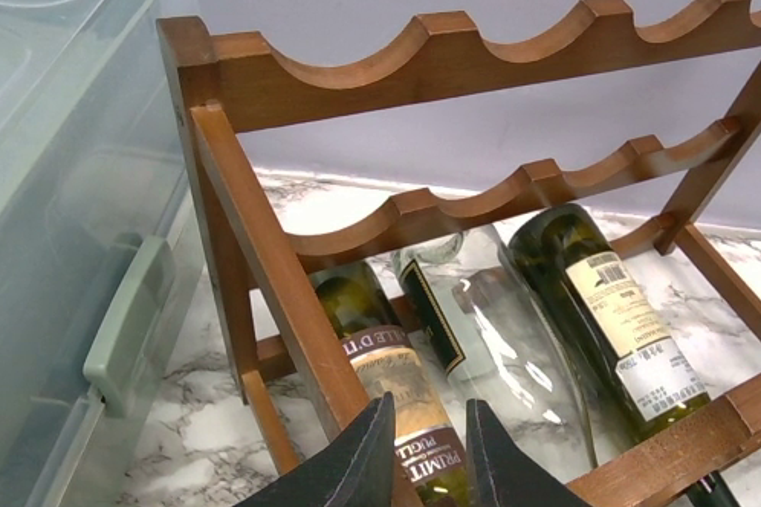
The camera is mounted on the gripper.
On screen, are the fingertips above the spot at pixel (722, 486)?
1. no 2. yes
2
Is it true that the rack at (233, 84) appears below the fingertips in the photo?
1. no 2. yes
1
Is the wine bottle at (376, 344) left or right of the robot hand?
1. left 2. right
1
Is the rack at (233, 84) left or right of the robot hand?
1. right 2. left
2
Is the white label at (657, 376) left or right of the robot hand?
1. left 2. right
2
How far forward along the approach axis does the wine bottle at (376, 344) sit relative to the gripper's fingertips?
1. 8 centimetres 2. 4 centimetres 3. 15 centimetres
3
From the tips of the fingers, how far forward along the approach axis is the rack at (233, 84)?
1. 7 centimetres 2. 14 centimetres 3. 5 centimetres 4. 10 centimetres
2
